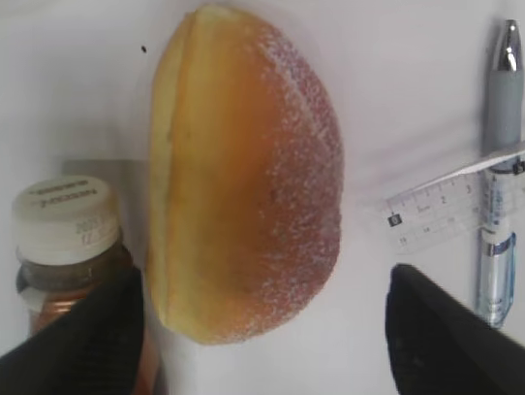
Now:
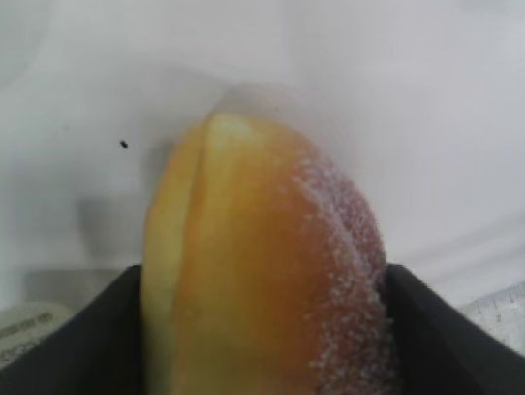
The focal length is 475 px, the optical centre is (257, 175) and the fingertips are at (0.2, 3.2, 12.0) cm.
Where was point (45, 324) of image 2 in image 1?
[82, 185]
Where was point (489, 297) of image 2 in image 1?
[434, 182]
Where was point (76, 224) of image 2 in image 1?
[104, 117]
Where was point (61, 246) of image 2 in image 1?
[92, 138]
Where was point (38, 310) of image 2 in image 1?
[76, 179]
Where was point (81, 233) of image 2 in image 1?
[107, 124]
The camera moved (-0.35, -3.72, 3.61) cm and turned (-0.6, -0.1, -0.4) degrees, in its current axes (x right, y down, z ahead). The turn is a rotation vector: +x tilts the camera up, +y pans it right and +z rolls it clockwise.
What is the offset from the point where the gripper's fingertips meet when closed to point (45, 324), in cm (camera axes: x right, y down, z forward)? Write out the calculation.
Match in image 1: (82, 185)
Lens distortion: small
Corrected for the turn = (82, 185) rotated by (0.6, 0.1, 0.4) degrees = (83, 179)
Parallax in y = 179 - 324 = -145 px
Pixels from centre = 179 - 175 = 4 px
Depth = (focal length * move down - pixels from centre * move ahead) / parallax = (475 * (-3.72) - 4 * 3.61) / (-145) = (-1767 - 14.44) / (-145) = -1781.44 / (-145) = 12.3 cm
Right of the camera = (x - centre x) * depth / focal length = (45 - 257) * 12.3 / 475 = -5.5 cm
Down from the camera = (y - centre y) * depth / focal length = (324 - 175) * 12.3 / 475 = 3.9 cm
From the fingertips = (right, down, depth) - fingertips = (-5.5, 3.9, 12.3) - (0.2, 3.2, 12.0) = (-5.7, 0.7, 0.3) cm
Between the fingers? no
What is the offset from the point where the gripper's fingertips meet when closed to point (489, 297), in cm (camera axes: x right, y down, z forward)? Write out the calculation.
Match in image 1: (434, 182)
Lens distortion: small
Corrected for the turn = (434, 182) rotated by (0.6, 0.1, 0.4) degrees = (435, 178)
Parallax in y = 178 - 297 = -119 px
Pixels from centre = 178 - 175 = 3 px
Depth = (focal length * move down - pixels from centre * move ahead) / parallax = (475 * (-3.72) - 3 * 3.61) / (-119) = (-1767 - 10.83) / (-119) = -1777.83 / (-119) = 14.9 cm
Right of the camera = (x - centre x) * depth / focal length = (489 - 257) * 14.9 / 475 = 7.3 cm
Down from the camera = (y - centre y) * depth / focal length = (297 - 175) * 14.9 / 475 = 3.8 cm
From the fingertips = (right, down, depth) - fingertips = (7.3, 3.8, 14.9) - (0.2, 3.2, 12.0) = (7.1, 0.6, 2.9) cm
Between the fingers? no
